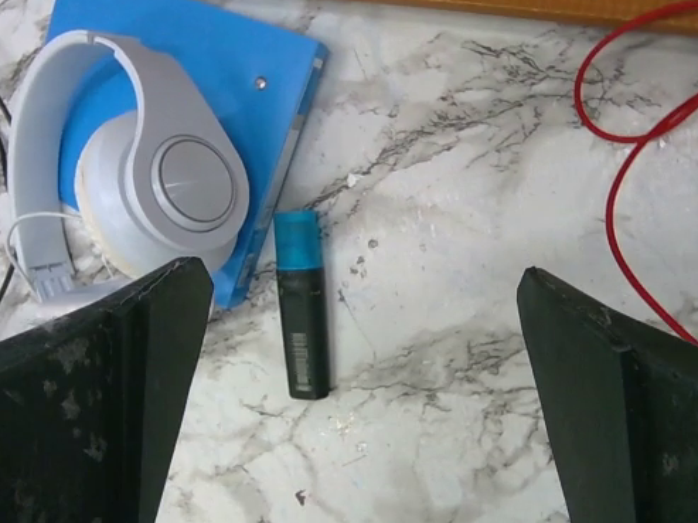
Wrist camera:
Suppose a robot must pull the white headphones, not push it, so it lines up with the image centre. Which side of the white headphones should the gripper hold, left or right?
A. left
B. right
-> B.
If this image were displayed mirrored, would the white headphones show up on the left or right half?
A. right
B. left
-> A.
